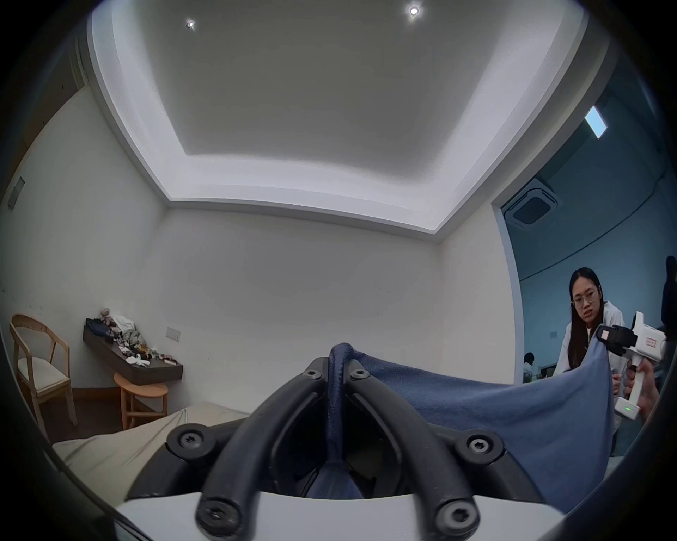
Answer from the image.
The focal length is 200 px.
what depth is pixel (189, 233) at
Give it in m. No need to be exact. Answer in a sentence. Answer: Seen from the camera, pixel (189, 233) lies at a depth of 1.75 metres.
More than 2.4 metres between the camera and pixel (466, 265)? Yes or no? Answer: No
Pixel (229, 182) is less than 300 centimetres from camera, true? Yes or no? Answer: Yes
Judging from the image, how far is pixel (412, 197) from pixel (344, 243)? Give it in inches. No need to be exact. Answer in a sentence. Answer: Pixel (344, 243) lies at a distance from pixel (412, 197) of about 33 inches.
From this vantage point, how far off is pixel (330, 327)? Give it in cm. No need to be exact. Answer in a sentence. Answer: In this image, the depth of pixel (330, 327) is roughly 159 centimetres.
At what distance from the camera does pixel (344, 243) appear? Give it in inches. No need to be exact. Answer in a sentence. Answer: The z-distance from the camera to pixel (344, 243) is 74 inches.
